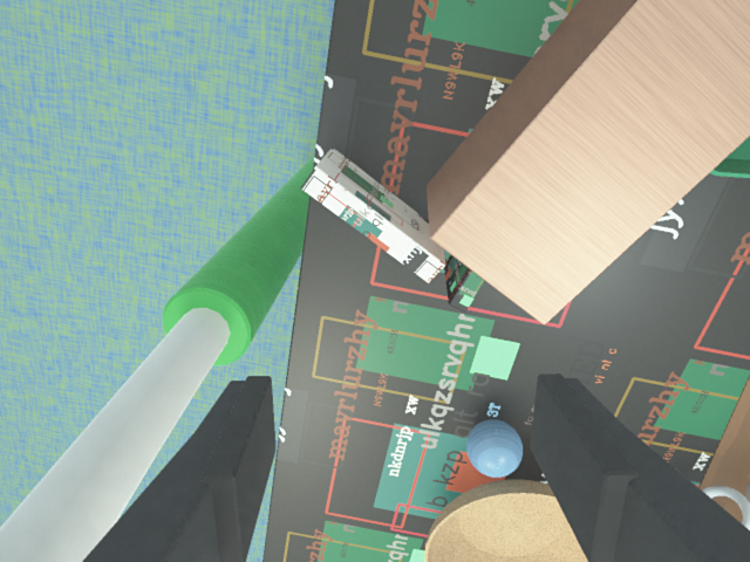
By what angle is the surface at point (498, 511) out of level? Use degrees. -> 0°
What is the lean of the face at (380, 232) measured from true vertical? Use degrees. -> 90°
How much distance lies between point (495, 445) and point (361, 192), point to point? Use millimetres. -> 287 millimetres
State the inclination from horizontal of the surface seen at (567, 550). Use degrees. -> 39°
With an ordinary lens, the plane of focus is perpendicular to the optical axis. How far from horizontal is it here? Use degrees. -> 25°
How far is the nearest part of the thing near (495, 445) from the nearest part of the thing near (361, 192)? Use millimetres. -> 195 millimetres
